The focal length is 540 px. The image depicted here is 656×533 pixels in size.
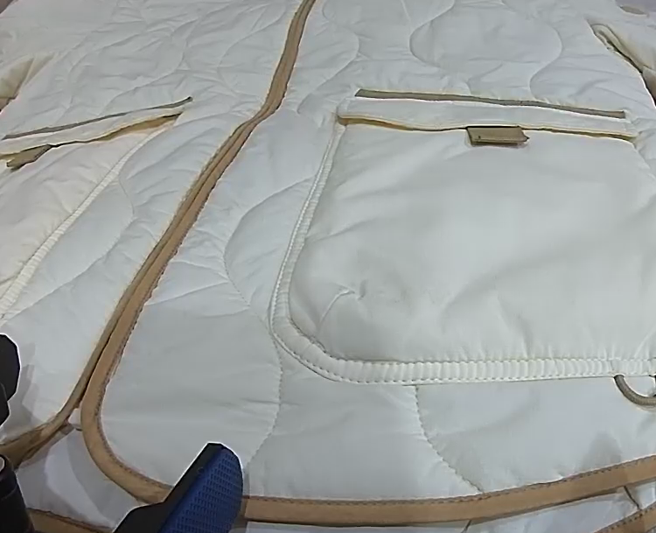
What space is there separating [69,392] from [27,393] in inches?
0.67

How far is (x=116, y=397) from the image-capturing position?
150mm

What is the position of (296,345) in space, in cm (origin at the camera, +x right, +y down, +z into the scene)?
(-1.0, 2.3, 15.9)

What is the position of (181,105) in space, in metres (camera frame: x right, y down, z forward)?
(-0.096, -0.100, 0.324)

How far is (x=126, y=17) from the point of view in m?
0.492

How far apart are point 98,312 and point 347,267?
8.9 cm

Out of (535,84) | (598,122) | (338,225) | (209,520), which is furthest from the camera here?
(535,84)

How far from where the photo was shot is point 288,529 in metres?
0.123

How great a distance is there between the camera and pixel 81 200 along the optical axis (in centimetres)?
23.7

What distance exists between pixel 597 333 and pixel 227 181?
0.554ft

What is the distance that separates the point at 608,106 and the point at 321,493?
0.289 metres

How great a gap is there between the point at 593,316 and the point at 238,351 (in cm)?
11.4

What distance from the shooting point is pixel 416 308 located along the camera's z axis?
163 millimetres

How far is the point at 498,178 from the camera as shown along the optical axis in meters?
0.221

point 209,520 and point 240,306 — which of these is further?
point 240,306

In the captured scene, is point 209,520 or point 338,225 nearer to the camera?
point 209,520

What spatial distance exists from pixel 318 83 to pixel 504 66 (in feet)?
0.411

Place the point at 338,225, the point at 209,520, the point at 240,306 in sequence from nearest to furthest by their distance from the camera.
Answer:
the point at 209,520 → the point at 240,306 → the point at 338,225

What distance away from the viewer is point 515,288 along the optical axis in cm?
16.9

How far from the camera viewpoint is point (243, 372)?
0.154m

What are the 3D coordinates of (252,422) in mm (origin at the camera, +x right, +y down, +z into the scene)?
(-22, 42, 142)

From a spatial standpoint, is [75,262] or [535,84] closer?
[75,262]

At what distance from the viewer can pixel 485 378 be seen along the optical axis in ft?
0.479
